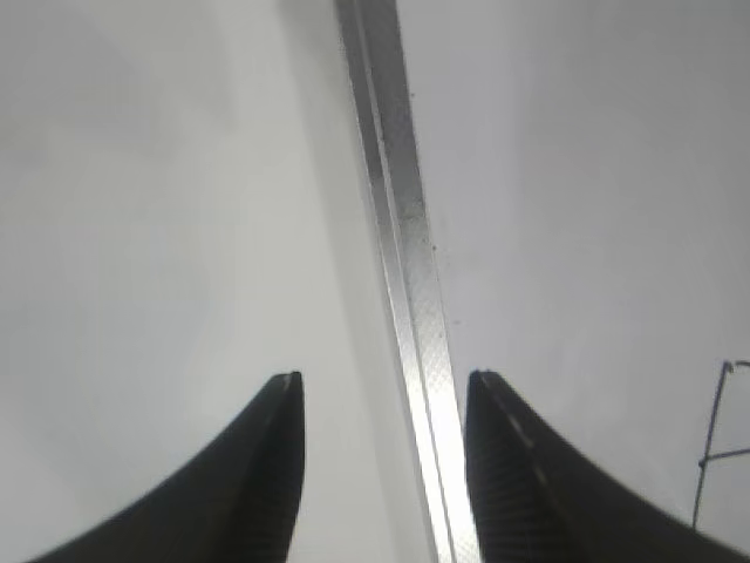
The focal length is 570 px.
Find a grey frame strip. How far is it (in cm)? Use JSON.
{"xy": [370, 32], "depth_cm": 17.2}
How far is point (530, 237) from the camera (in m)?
0.195
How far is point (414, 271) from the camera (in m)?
0.200
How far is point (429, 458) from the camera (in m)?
0.231
